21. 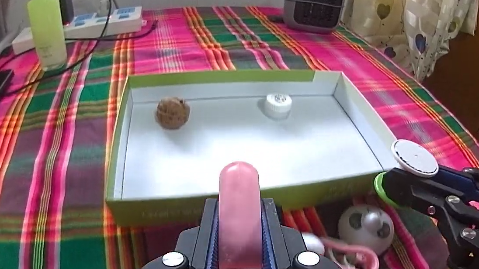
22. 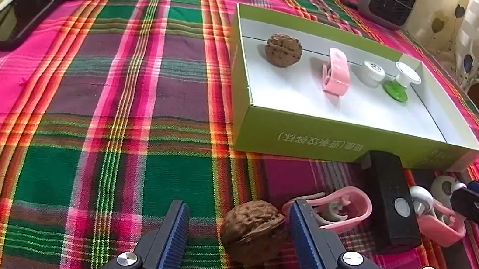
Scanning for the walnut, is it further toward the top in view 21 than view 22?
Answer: Yes.
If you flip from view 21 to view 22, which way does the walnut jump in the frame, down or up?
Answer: Down.
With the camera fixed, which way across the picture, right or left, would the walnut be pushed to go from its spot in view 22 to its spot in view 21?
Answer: Left.
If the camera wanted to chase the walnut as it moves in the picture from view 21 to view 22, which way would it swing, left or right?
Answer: Right.
